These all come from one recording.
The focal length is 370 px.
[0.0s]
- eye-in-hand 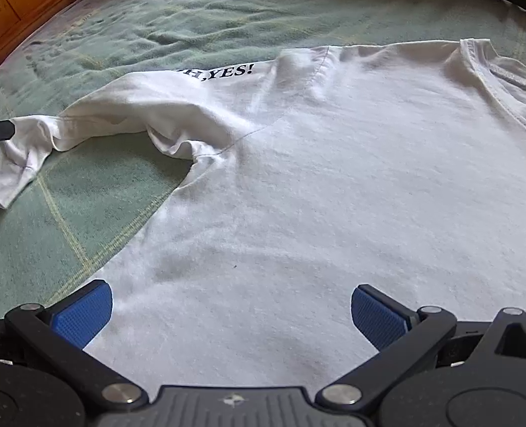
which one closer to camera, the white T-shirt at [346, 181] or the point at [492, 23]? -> The white T-shirt at [346, 181].
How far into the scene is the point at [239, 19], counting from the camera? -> 419 millimeters.
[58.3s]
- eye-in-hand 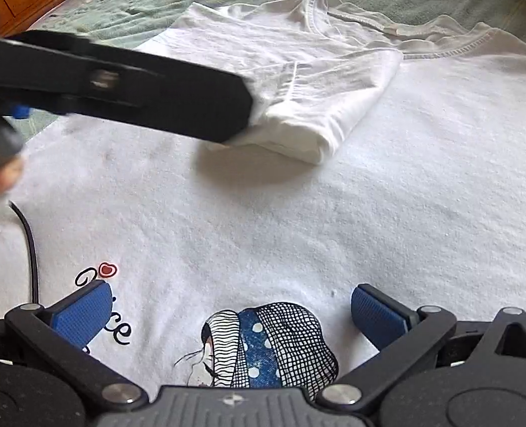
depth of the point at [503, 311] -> 83 millimeters.
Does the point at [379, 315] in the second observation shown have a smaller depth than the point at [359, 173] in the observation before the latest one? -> Yes.
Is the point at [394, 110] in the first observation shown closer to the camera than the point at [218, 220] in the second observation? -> No.
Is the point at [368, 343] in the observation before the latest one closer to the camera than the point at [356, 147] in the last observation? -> Yes.
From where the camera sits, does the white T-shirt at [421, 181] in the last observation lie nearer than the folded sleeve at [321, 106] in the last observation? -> Yes.
